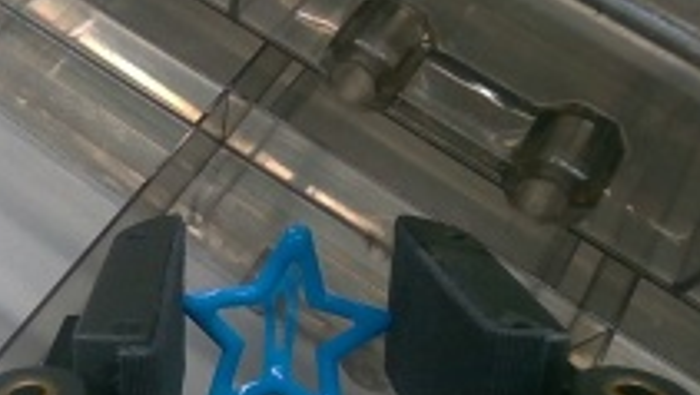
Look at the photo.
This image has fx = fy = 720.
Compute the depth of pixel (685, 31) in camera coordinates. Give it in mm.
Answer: 78mm.
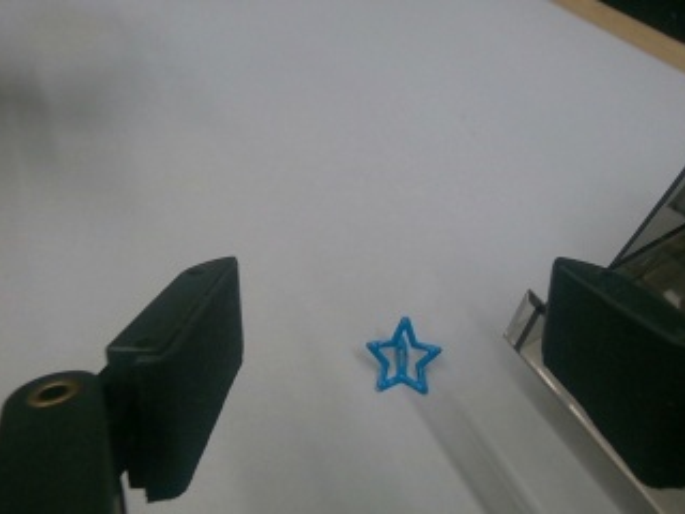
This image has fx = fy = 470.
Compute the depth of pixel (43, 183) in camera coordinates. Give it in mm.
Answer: 255mm.
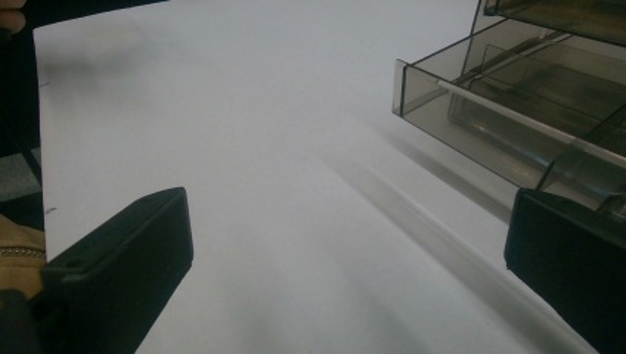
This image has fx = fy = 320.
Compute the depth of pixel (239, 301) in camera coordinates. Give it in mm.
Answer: 137mm.
